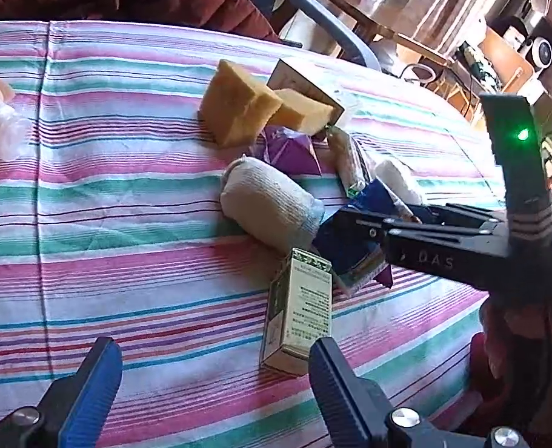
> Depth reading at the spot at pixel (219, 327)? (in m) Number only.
0.212
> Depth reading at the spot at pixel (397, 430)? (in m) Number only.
0.072
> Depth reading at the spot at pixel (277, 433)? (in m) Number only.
0.187
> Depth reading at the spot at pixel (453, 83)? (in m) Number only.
1.738
